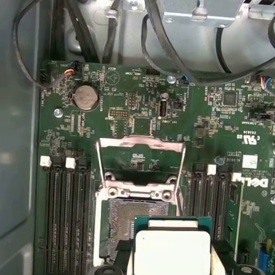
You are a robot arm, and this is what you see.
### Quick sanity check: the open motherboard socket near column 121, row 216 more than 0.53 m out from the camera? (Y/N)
N

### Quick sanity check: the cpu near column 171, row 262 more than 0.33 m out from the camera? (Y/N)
N

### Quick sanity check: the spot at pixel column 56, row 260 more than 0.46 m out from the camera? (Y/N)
N

